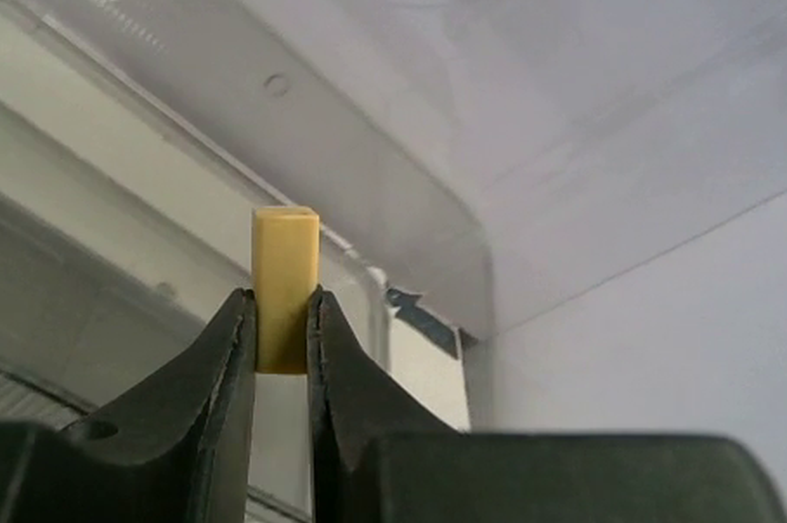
Prompt: Quick check: width of the small yellow block in centimeters? Tell me briefly.
Response: Approximately 1.2 cm.

Prompt: Can u tell how long the small yellow block is
I need it in centimeters. Tell me briefly.
Response: Somewhere around 3.4 cm.

